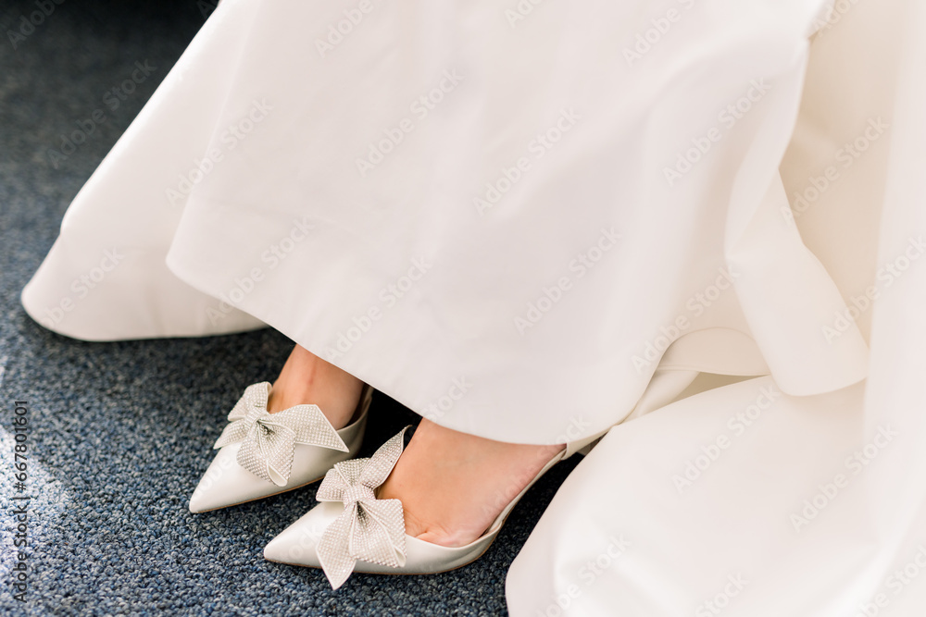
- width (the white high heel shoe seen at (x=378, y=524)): 8 cm.
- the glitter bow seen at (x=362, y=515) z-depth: 66 cm.
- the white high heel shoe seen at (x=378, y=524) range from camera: 65 cm.
